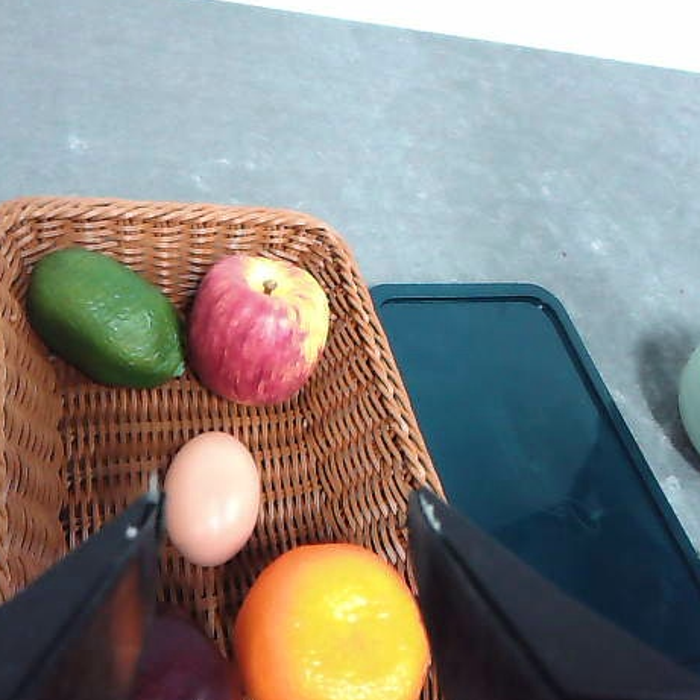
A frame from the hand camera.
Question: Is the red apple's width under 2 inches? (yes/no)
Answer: no

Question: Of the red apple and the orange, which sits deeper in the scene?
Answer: red apple

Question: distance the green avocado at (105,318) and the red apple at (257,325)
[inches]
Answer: 2.8

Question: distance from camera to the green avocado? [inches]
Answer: 12.7

